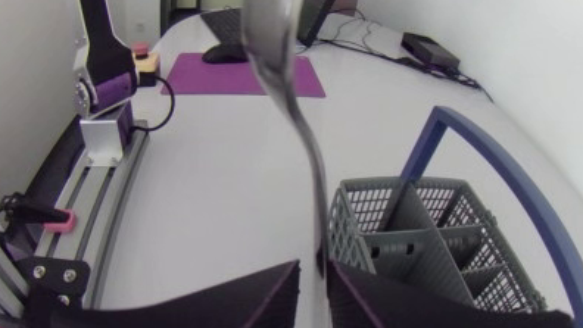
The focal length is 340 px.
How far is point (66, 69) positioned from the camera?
172.1cm

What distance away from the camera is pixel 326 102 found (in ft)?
2.264

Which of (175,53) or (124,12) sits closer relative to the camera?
(175,53)

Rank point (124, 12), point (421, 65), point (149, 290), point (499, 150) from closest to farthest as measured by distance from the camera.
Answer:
point (499, 150) < point (149, 290) < point (421, 65) < point (124, 12)

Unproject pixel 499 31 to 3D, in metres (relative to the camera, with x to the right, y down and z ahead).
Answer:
(0.623, -0.416, 0.820)

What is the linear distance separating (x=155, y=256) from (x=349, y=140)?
0.379 meters

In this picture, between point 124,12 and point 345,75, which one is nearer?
point 345,75

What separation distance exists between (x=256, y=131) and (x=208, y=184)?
154 millimetres

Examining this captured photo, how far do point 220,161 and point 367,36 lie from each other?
94.3cm

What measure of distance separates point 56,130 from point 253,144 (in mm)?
1866

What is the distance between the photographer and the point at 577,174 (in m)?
0.566

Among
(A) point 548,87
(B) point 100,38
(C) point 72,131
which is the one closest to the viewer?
(B) point 100,38

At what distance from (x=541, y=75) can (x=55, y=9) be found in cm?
228.8

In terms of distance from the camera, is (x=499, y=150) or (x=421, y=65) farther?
(x=421, y=65)

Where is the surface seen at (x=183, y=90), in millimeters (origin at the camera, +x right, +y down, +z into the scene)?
(-227, -154, 665)

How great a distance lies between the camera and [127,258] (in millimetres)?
342

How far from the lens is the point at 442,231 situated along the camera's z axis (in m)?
0.289

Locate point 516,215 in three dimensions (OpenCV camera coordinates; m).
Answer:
(0.380, 0.085, 0.473)

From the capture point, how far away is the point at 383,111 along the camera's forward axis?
69.4 cm

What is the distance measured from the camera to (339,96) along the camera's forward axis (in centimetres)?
72.5

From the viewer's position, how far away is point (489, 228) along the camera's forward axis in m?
0.282

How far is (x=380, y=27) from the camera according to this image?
1371mm

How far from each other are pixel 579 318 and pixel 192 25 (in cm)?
121.8
